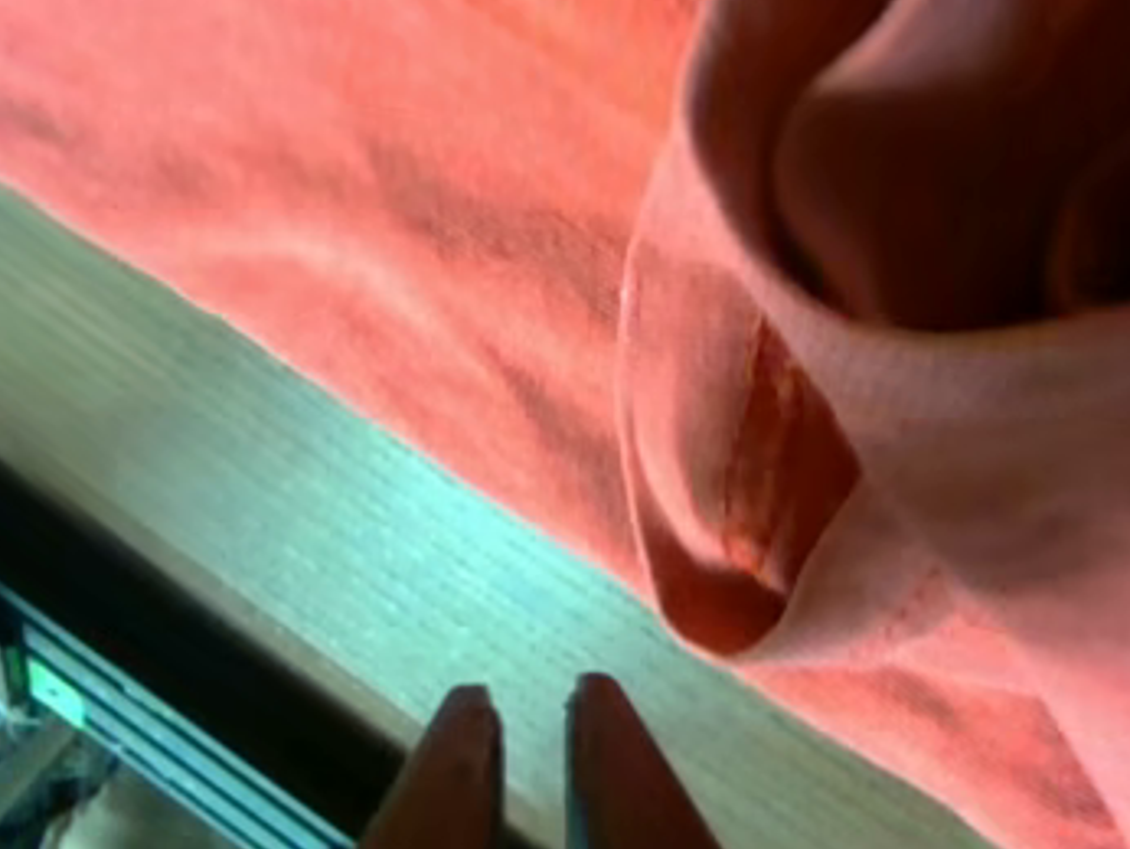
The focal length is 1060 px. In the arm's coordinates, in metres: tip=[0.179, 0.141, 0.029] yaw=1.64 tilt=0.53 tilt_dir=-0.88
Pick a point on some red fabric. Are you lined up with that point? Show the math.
Red fabric: at (1092, 432)
Spot straight below the gripper: (623, 574)
Offset right in the image ≈ 0.033 m
Offset up in the image ≈ 0.041 m
Image right, in the arm's axes = (cos(yaw), sin(yaw)) = (cos(1.64), sin(1.64)) = (-0.069, 0.998)
Image up, in the arm's axes = (-sin(yaw), cos(yaw)) = (-0.998, -0.069)
Move = offset right * image right + offset up * image up = 0.033 * (-0.069, 0.998) + 0.041 * (-0.998, -0.069) = (-0.043, 0.030) m
Goal = tip + move = (0.179, 0.141) + (-0.043, 0.030) = (0.136, 0.171) m
Distance to move = sqrt((-0.043)^2 + 0.030^2) = 0.052 m
Lined up (within 0.02 m)? 0.052 >= 0.02, so no
